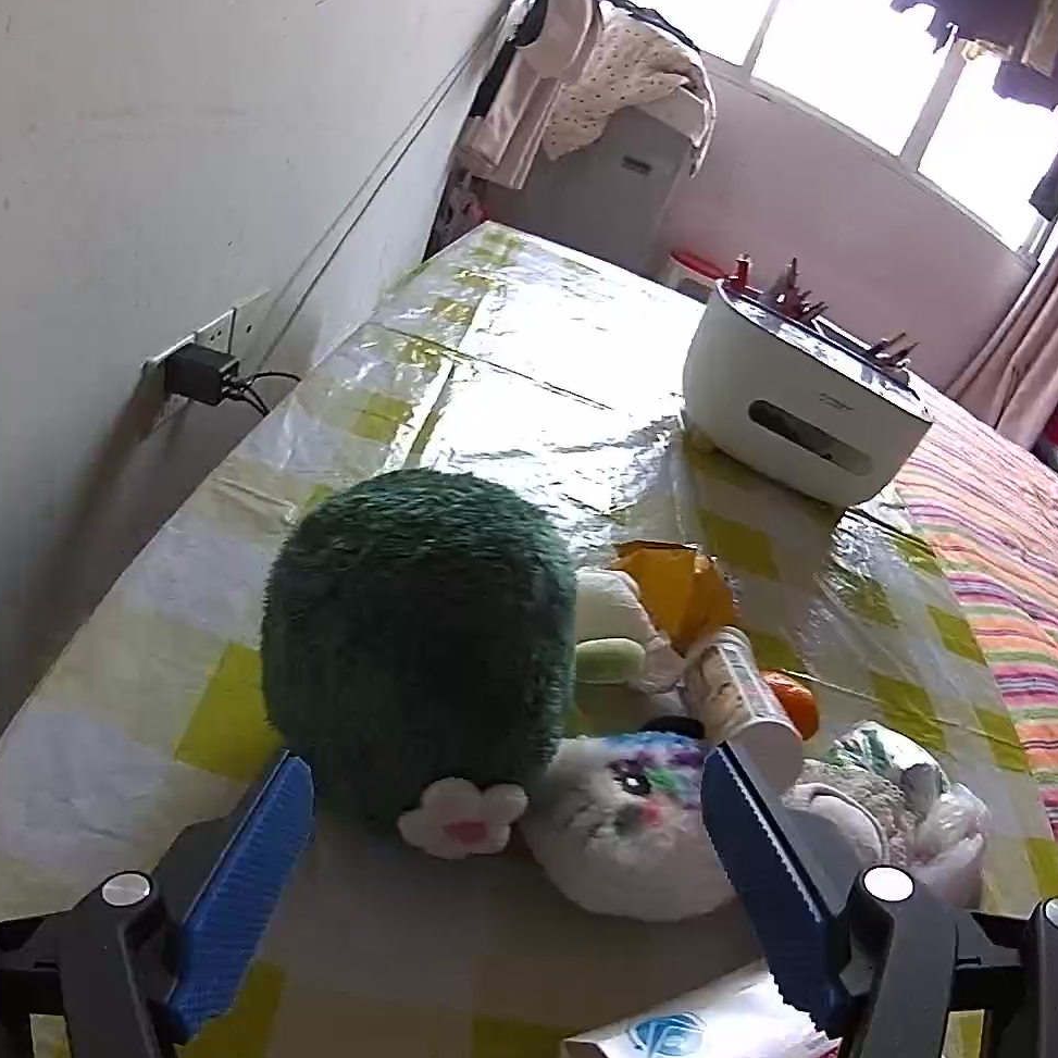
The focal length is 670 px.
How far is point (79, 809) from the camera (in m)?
0.171
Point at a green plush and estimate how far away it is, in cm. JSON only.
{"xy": [419, 604], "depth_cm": 16.3}
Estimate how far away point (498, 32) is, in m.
1.125
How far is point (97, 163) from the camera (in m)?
0.342
